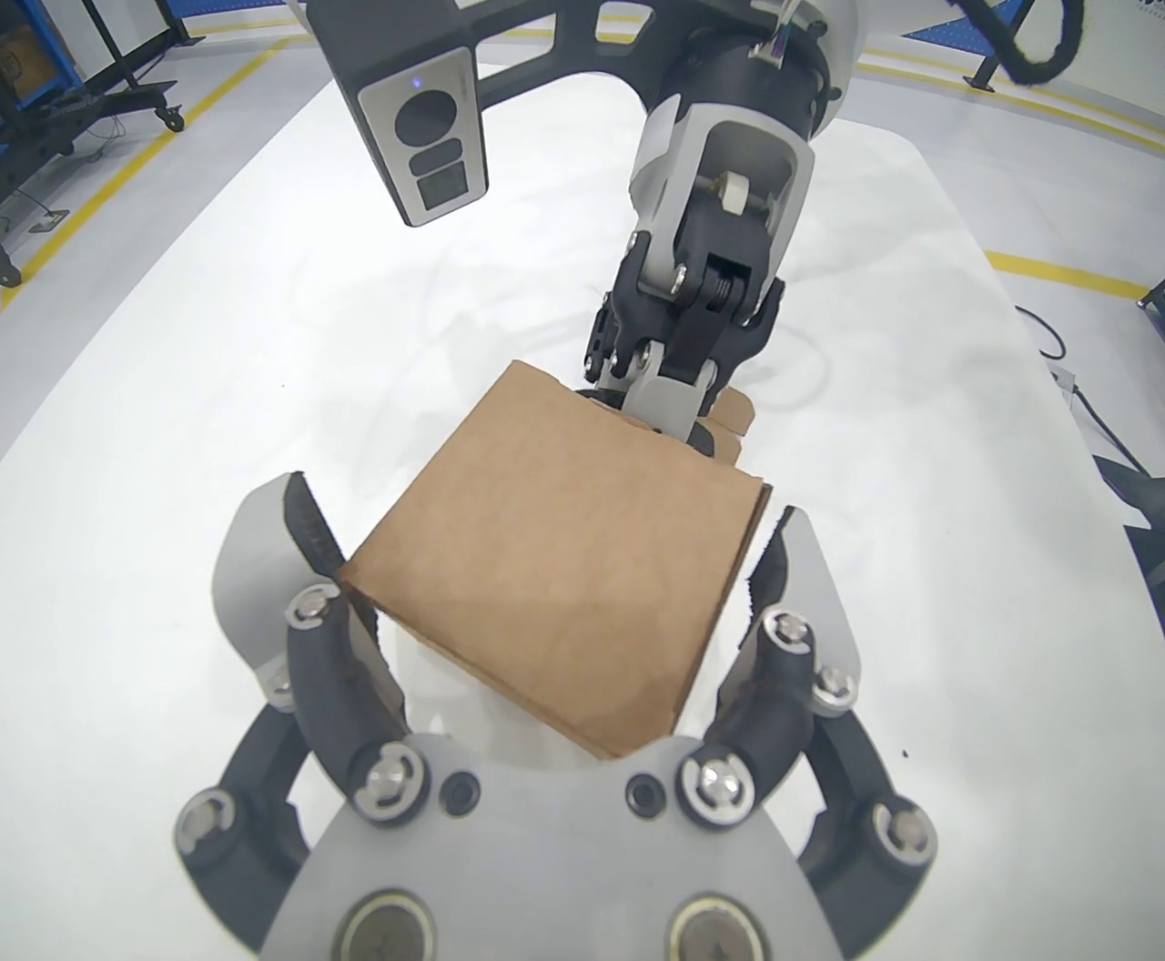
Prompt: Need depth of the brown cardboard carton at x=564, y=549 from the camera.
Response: 10.4 cm

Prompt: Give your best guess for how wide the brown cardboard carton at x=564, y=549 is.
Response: 8.1 cm

